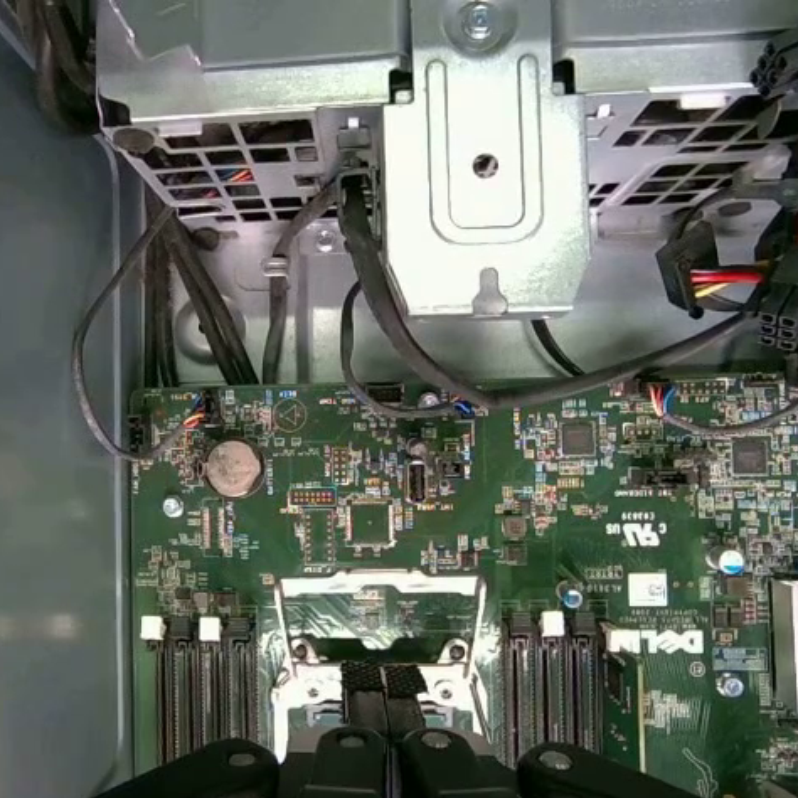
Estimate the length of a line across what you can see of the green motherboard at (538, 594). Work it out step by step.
Physical size ≈ 22.6 cm
Endpoints: (133, 594), (771, 594)
Apparent size = 771 - 133 = 638 px
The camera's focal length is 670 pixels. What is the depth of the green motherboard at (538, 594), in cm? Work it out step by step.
Distance from the camera = focal length × physical size / apparent size = 670 × 22.6 / 638 = 23.7 cm
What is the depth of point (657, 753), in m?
0.229
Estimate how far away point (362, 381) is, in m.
0.253
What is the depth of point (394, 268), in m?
0.160
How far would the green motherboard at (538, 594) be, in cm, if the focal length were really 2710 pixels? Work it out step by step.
Distance from the camera = focal length × physical size / apparent size = 2710 × 22.6 / 638 = 96.0 cm
